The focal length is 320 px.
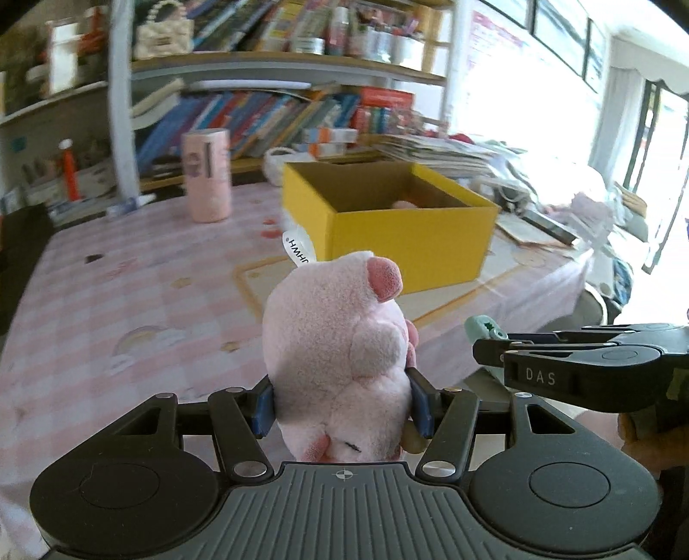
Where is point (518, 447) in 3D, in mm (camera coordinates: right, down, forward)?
(41, 35, 62)

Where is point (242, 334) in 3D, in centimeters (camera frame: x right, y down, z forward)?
(-10.9, 3.9, 32.6)

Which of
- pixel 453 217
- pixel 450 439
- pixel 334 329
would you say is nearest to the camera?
pixel 450 439

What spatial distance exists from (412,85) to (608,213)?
0.993 m

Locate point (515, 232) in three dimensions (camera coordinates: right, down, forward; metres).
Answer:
(0.362, -0.138, 0.612)

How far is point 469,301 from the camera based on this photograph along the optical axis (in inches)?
16.10

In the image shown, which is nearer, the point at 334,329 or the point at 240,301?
the point at 334,329

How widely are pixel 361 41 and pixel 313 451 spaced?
912 millimetres

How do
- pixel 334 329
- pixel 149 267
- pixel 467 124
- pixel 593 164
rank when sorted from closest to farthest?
pixel 334 329, pixel 149 267, pixel 467 124, pixel 593 164

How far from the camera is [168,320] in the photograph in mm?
328

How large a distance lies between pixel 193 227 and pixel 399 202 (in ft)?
1.186

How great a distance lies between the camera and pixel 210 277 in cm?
40.0

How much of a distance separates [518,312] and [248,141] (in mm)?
737

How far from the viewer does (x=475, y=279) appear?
1.488 feet

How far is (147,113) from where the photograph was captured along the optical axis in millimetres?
526

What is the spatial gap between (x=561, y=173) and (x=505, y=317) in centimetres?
204.2

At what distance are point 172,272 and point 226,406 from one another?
0.382 m

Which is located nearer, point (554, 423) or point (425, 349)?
point (554, 423)

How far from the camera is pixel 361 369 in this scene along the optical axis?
0.361 feet

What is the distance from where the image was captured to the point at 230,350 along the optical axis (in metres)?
0.305

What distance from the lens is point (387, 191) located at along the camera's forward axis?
538mm

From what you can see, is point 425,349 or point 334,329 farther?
point 425,349

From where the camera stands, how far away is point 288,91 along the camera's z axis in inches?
28.10
